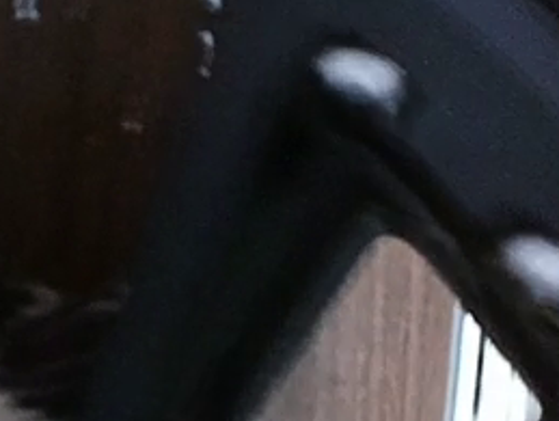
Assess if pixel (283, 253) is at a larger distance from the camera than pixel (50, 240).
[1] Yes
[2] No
2
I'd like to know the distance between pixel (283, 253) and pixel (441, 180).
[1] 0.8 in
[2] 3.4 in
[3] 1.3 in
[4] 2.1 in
1
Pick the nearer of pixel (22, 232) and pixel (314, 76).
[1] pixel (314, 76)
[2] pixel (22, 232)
1
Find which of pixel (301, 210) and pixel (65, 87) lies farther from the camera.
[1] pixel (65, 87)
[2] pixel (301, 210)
1
